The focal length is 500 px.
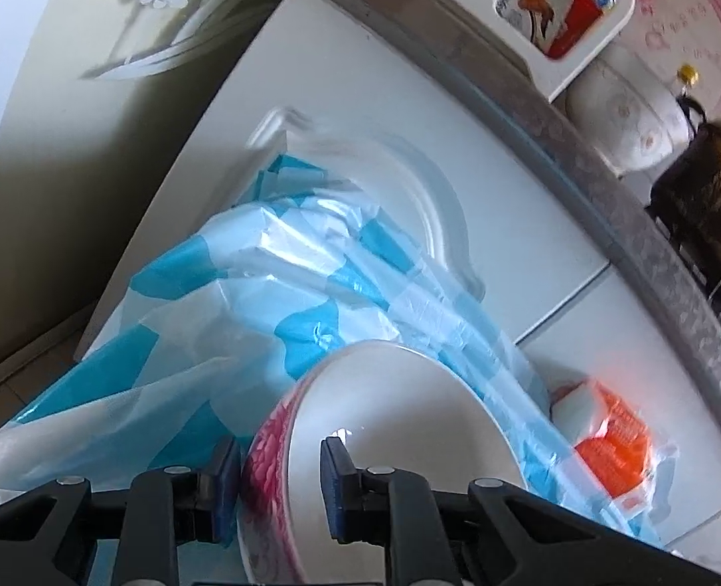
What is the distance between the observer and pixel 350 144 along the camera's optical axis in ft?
1.45

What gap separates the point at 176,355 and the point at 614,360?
0.43 metres

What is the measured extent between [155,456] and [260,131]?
0.38 meters

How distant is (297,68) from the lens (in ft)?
1.39

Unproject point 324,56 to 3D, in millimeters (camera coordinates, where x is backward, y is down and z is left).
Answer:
(-414, -215, 27)

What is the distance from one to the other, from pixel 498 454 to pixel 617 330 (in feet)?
1.06

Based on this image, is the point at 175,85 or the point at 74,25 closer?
the point at 74,25

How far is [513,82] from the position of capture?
14.39 inches

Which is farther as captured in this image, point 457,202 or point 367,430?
point 457,202

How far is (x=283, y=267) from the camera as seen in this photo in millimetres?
273

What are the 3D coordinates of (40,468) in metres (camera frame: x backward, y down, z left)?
(-0.109, 0.047, 0.086)

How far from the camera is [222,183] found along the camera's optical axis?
0.49 metres

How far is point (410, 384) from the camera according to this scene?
0.19 meters

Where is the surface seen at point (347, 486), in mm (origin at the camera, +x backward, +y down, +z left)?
(-105, 43, 2)

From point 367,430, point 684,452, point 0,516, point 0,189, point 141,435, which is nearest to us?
point 0,516

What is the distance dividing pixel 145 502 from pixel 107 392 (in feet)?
0.25

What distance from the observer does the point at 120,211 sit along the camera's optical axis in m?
0.63

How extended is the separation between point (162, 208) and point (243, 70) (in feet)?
0.60

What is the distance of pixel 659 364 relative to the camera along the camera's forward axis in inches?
17.22

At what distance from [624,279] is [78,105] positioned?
54.7 centimetres

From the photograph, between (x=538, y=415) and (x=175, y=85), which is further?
(x=175, y=85)

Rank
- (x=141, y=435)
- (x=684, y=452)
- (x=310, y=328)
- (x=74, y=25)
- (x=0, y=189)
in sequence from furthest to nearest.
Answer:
(x=684, y=452) > (x=0, y=189) > (x=74, y=25) > (x=310, y=328) > (x=141, y=435)

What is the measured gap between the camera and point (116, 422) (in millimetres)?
131
